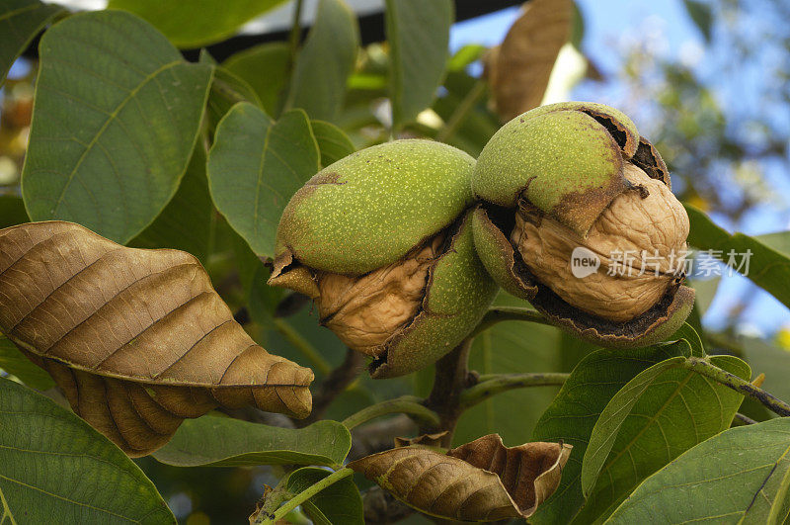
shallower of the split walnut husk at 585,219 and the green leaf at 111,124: split walnut husk
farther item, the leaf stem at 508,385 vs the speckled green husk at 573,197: leaf stem
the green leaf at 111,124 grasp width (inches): 2.0
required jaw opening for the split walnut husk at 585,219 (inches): 1.9
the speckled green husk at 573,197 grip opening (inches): 1.8
